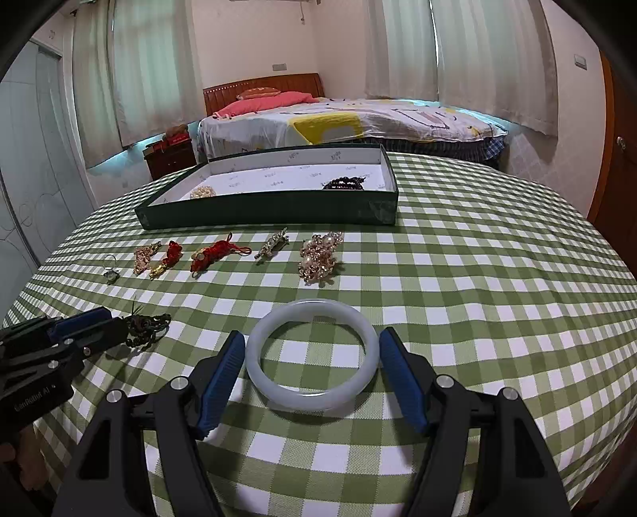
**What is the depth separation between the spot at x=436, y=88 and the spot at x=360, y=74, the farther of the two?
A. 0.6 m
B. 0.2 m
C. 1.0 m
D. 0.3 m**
A

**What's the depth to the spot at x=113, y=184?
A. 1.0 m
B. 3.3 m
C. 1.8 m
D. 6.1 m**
C

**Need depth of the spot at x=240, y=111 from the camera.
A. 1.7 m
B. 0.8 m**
A

